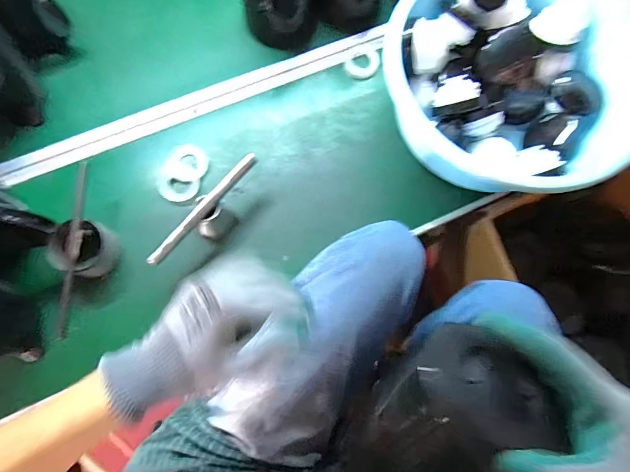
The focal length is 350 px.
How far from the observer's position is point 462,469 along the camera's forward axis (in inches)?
10.76

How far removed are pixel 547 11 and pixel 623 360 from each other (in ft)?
2.180

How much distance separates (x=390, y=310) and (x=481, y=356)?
0.123 metres

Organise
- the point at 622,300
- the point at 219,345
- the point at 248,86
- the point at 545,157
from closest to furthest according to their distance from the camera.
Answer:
the point at 219,345 → the point at 545,157 → the point at 248,86 → the point at 622,300

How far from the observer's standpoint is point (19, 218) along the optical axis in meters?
0.457

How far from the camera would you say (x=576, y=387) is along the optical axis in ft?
0.834

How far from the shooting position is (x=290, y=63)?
629mm

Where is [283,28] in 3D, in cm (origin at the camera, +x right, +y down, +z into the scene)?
(-5.6, -36.1, 61.6)

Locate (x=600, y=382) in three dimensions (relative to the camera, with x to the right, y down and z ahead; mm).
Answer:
(198, 102, 246)

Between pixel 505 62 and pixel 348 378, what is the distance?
55.2cm

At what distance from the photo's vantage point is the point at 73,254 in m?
0.470

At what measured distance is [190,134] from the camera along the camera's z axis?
1.925 feet

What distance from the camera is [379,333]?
0.406 meters

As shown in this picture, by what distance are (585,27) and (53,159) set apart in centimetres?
83.9

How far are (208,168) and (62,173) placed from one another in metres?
0.224

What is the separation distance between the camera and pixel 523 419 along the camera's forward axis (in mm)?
278

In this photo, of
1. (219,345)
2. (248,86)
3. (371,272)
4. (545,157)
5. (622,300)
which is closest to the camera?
(219,345)

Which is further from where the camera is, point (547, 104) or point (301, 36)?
point (301, 36)

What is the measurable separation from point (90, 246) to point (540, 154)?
0.662m

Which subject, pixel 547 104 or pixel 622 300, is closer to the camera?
pixel 547 104

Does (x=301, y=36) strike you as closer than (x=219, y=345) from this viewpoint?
No

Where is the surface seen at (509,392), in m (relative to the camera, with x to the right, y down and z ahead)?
(0.156, 0.126, 0.285)

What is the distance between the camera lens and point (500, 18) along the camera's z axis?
540mm
